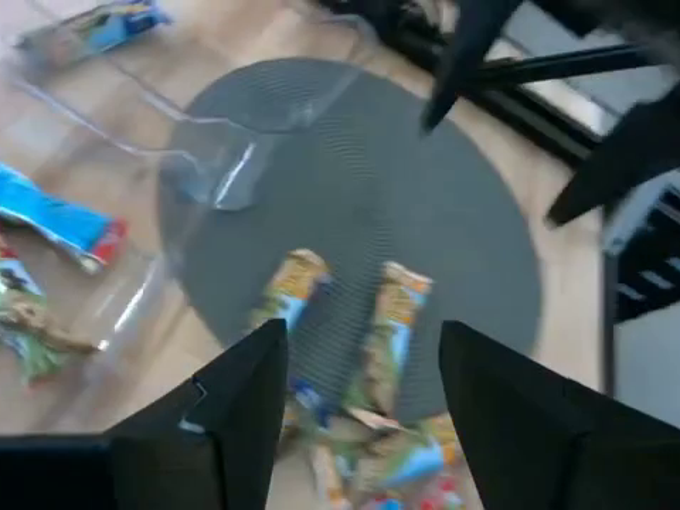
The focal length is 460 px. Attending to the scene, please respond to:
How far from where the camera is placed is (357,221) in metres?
0.423

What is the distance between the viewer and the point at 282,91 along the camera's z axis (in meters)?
0.474

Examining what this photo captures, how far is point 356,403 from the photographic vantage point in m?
0.321

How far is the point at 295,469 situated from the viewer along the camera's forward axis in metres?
0.297

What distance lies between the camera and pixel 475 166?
53.8 cm

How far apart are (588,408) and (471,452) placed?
31 millimetres

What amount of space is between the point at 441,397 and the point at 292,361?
12.4 cm

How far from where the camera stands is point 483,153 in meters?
0.559

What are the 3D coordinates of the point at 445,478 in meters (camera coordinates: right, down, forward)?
(0.077, 0.163, 0.334)

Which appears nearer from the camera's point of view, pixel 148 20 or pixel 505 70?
pixel 148 20

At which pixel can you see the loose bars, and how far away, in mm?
(291, 289), 338 mm

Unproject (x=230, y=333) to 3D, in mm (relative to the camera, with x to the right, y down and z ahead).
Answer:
(-79, 56, 324)

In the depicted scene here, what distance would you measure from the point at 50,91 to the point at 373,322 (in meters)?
0.322

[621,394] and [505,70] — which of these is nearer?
[621,394]

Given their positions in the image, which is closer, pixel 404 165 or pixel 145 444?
pixel 145 444

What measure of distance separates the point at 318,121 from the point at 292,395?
0.939 ft

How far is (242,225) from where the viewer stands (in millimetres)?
372

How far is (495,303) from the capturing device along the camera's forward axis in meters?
0.439
